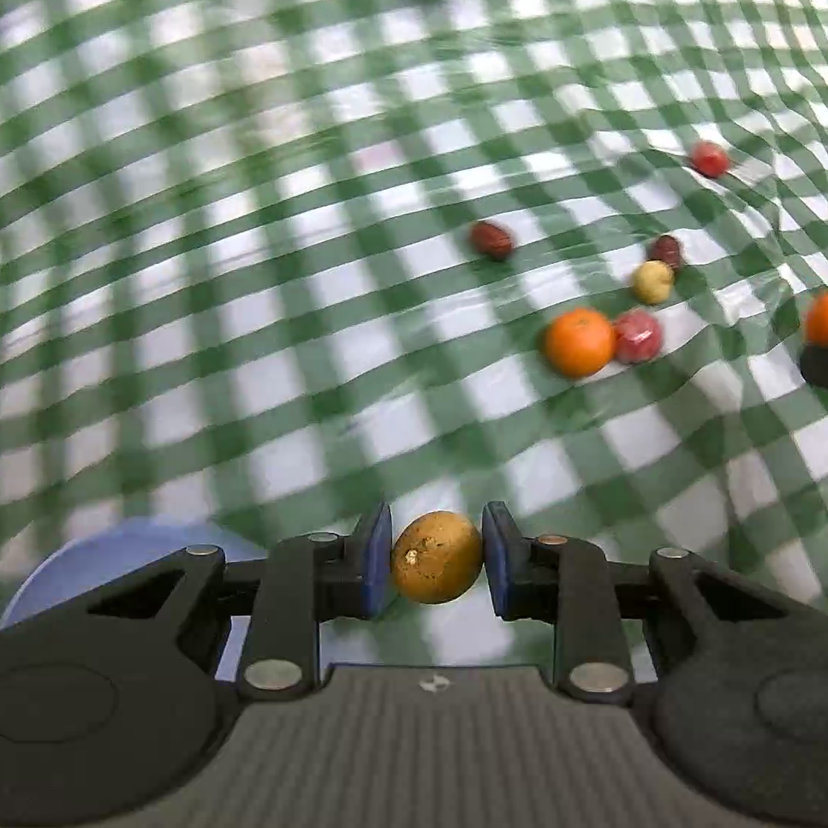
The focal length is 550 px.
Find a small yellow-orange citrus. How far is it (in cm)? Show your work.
Location: (437, 556)
Opposite edges: (436, 510), (436, 604)
Apparent size = 604 − 510 = 94 px
Physical size ≈ 2.3 cm
Distance = focal length × physical size ÷ apparent size = 550 × 2.3 ÷ 94 = 13.5 cm
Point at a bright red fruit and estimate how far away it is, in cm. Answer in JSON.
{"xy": [708, 158], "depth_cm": 39.6}
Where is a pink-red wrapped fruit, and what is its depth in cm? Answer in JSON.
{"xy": [638, 336], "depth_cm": 30.0}
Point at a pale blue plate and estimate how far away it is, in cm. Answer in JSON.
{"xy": [106, 556], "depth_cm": 23.4}
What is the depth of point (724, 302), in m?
0.33
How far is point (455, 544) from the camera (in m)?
0.13
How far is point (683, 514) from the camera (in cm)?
24.4
